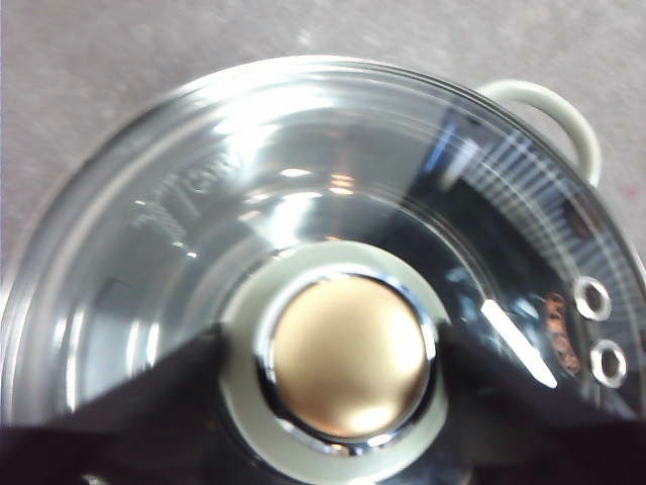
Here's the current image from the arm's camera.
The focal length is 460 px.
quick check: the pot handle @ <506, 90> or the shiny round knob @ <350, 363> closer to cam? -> shiny round knob
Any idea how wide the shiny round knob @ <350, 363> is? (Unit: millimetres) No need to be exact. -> 39
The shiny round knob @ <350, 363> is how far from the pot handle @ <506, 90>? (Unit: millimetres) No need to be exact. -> 165
